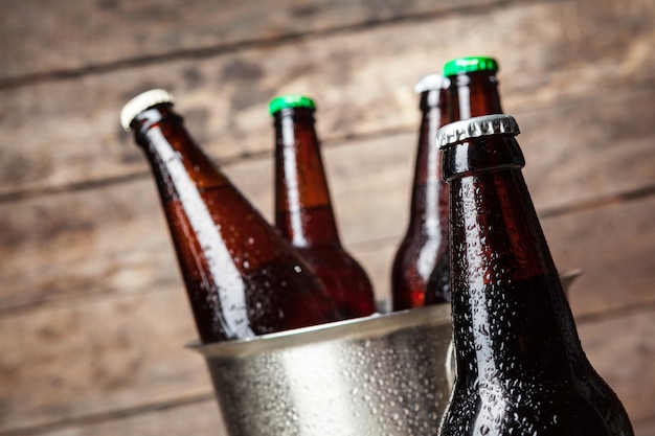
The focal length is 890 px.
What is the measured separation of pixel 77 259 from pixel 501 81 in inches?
23.6

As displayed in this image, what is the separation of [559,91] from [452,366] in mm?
700

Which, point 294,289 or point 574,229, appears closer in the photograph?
point 294,289

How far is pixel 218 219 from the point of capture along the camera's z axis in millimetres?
672

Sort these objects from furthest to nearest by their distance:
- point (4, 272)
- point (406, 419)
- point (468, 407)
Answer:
point (4, 272)
point (406, 419)
point (468, 407)

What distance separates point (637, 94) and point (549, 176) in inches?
6.4

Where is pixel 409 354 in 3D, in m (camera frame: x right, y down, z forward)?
(0.05, 0.09, 0.58)

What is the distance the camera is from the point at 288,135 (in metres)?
0.75

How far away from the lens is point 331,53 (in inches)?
45.9

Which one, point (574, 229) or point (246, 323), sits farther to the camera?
point (574, 229)

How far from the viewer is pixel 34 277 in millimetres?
1148

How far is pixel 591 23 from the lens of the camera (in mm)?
1176

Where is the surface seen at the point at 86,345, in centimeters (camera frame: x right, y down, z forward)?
(-31, 16, 115)

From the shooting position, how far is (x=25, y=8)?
1.15 meters

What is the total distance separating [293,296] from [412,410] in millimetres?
137

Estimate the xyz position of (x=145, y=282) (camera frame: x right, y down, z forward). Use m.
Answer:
(-0.23, 0.08, 1.15)

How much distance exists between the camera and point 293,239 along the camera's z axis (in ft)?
2.49

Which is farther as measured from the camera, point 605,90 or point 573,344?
point 605,90

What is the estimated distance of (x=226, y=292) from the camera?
0.65 meters

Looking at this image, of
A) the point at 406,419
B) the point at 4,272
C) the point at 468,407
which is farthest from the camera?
the point at 4,272

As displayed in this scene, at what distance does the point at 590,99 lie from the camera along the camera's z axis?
1.18 metres

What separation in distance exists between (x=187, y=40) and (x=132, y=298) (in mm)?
342

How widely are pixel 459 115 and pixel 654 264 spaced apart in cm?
67
